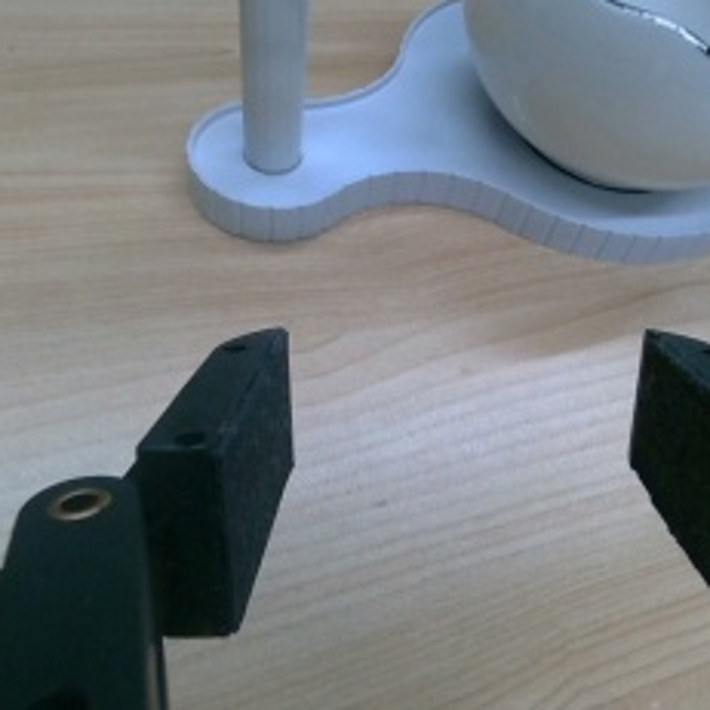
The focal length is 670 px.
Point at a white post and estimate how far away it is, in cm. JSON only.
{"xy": [265, 155], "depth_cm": 22.3}
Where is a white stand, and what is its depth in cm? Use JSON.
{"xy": [407, 142], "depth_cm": 24.8}
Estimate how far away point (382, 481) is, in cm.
18.7
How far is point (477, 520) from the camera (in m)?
0.186
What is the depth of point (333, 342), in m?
0.210
